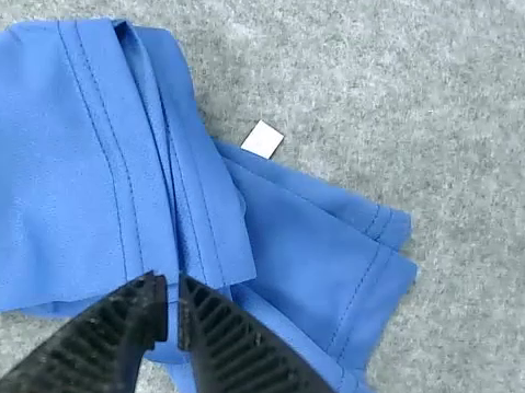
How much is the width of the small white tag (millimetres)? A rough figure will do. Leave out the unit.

15

